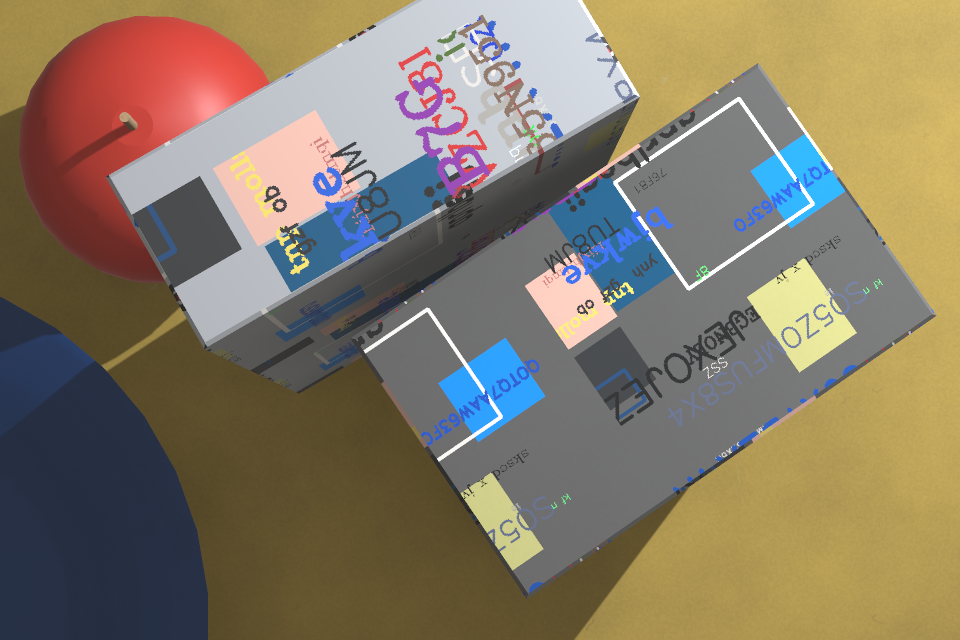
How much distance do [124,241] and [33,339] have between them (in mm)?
49

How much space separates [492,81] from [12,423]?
0.224 meters

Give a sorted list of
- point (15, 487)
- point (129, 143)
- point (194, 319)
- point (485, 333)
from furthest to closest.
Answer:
point (15, 487) > point (129, 143) > point (485, 333) > point (194, 319)

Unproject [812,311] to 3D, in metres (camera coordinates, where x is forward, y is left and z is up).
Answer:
(0.326, -0.064, 0.002)

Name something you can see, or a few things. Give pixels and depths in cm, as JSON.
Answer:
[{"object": "box", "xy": [642, 329], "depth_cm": 32.5}]

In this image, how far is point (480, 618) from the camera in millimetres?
478

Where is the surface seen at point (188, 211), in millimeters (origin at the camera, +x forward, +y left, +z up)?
(304, 52, 20)

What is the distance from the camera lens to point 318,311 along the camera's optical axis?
34.0 cm

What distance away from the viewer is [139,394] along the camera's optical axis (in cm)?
48.2

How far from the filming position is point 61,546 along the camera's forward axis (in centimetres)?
47.4

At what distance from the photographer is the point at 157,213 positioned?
304 mm

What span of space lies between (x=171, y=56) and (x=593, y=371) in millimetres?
164

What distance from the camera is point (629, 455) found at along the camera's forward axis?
0.323 meters

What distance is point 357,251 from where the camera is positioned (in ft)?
0.997

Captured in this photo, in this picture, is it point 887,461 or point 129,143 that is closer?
point 129,143

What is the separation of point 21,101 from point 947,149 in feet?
0.882

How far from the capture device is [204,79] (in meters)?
0.429

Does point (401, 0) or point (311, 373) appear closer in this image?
point (311, 373)
